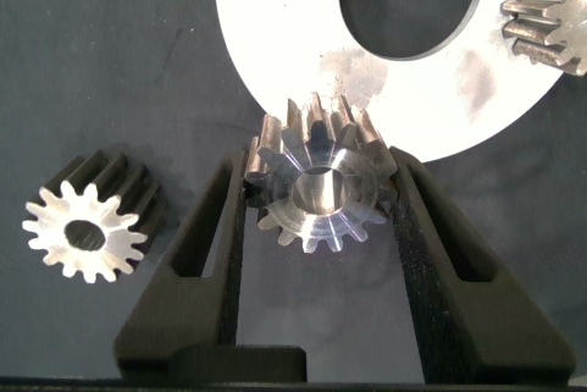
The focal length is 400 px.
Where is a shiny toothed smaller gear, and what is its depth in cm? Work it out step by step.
Pixel: (97, 208)
Edges: (48, 264), (146, 174)
Span in the image = √((146 − 48)² + (264 − 174)²) = 133 px
Physical span ≈ 5.4 cm
Distance = focal length × physical span / span in the image = 400 × 5.4 / 133 = 16.2 cm
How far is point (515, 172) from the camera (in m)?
0.181
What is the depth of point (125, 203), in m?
0.160
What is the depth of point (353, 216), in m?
0.110
